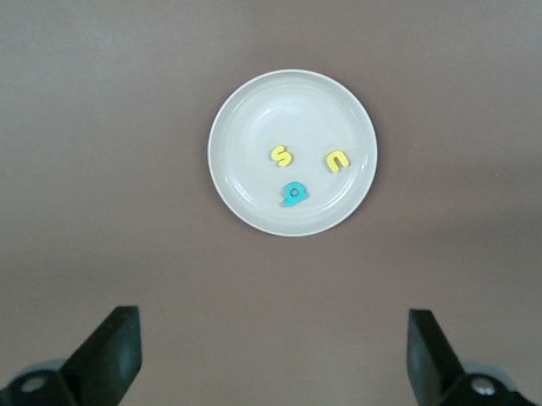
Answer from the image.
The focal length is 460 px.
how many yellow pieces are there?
Two yellow pieces.
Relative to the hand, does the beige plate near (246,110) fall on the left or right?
Left.
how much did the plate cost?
Can't tell the plate's price from a photo.
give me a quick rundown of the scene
A round white plate sits on a plain brownish-grey surface with three small letter-shaped pieces on it, two yellow and one blue. Two dark gripper fingers show at the bottom corners, and nothing is held between them.
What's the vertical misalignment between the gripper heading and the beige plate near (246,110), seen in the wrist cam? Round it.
Up by 7 cm.
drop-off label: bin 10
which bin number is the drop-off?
The drop-off is bin 10.
